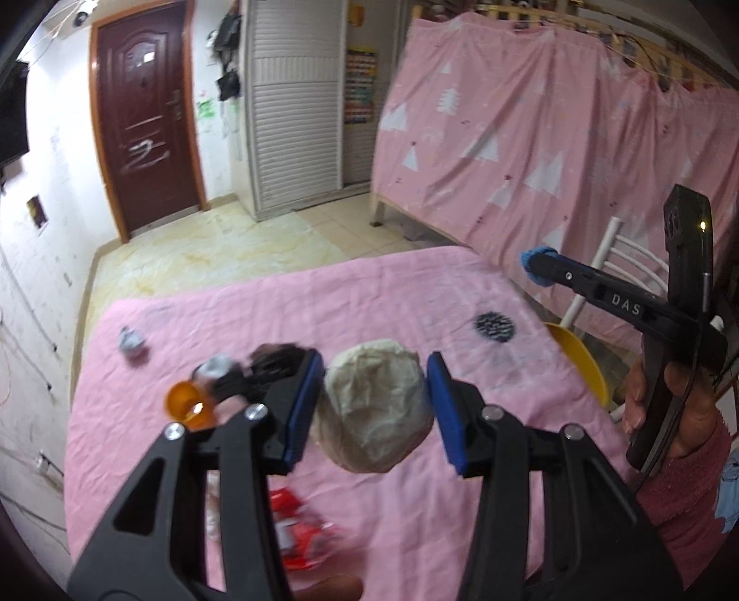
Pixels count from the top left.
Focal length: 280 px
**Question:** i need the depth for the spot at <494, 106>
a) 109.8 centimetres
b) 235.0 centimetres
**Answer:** a

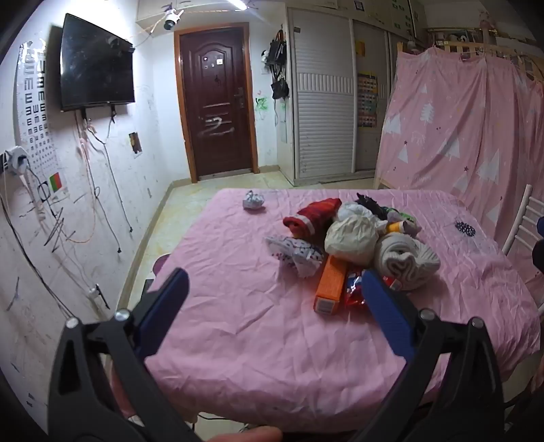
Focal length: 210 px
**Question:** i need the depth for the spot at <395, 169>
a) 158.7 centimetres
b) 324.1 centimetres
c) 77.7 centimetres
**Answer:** a

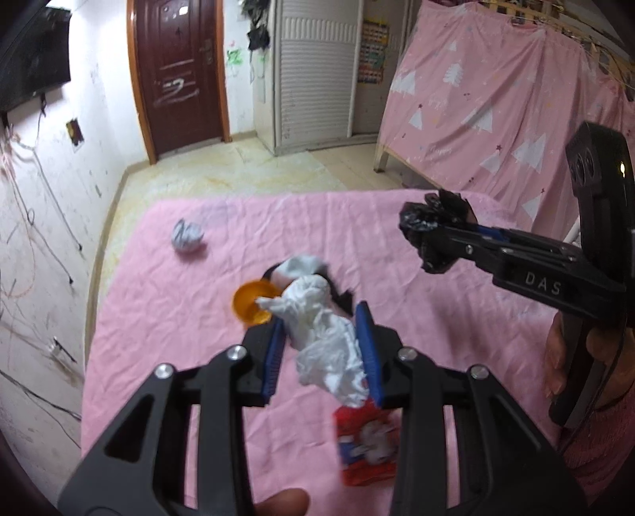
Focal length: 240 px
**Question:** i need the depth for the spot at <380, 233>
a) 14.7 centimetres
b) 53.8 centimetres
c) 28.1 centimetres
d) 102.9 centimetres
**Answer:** c

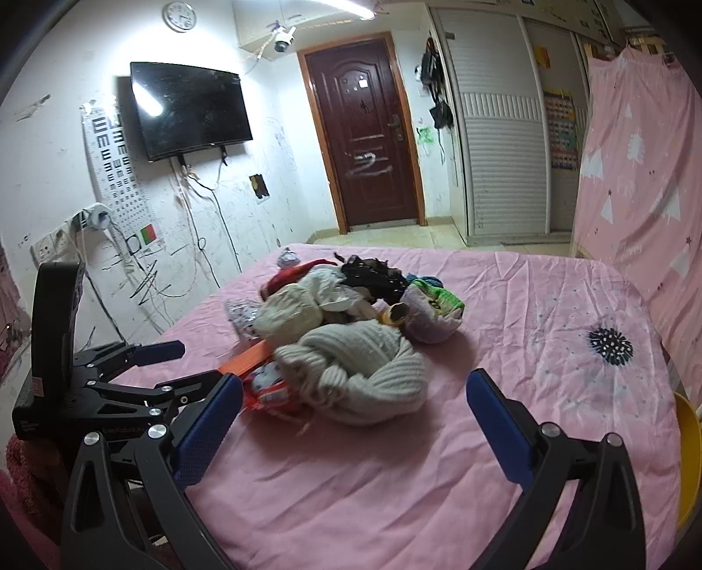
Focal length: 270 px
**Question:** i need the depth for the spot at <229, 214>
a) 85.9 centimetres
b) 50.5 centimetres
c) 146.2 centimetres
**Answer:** c

